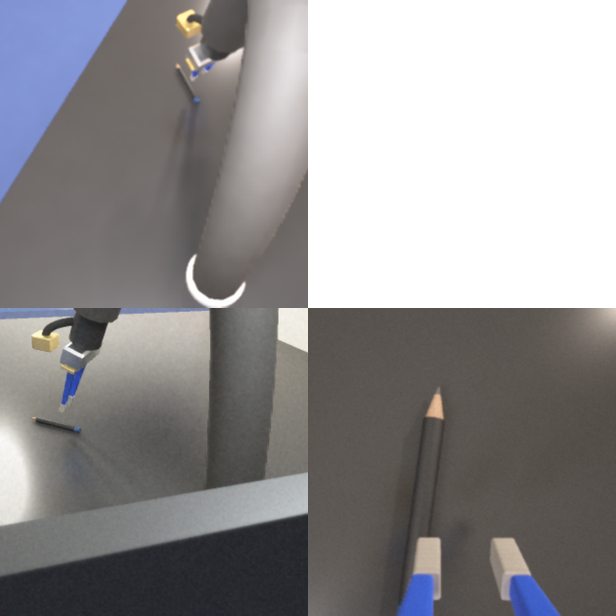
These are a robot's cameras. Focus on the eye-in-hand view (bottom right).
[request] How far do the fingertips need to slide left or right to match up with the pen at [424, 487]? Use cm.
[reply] 1.6 centimeters to the left
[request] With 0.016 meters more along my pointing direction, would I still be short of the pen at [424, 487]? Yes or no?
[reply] yes
